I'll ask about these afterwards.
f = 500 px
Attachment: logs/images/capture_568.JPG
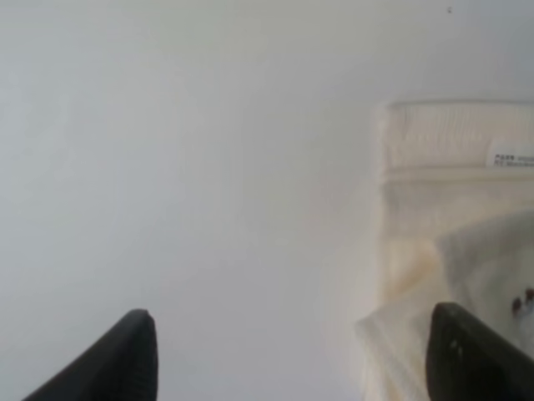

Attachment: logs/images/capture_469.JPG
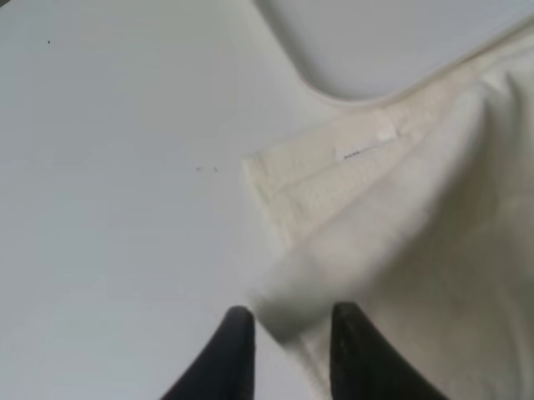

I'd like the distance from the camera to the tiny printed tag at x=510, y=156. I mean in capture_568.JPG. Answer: Measured from the camera, the tiny printed tag at x=510, y=156 is 18.8 centimetres away.
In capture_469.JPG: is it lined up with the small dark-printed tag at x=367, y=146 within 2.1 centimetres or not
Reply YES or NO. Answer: NO
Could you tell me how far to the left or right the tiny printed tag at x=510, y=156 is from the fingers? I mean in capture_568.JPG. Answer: The lateral move that lines the hand up with the tiny printed tag at x=510, y=156 is 8.5 centimetres right.
